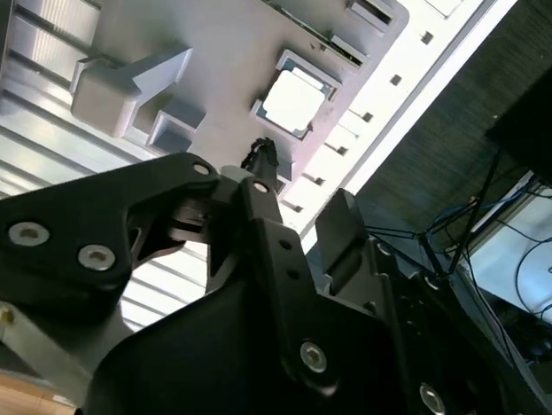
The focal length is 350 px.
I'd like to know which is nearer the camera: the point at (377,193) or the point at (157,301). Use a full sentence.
Looking at the point at (377,193) and the point at (157,301), the camera sits closer to the point at (157,301).
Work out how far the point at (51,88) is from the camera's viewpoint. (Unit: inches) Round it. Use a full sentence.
The picture puts the point at (51,88) at a depth of 13 inches.
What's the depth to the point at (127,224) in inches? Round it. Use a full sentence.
Seen from the camera, the point at (127,224) lies at a depth of 3 inches.
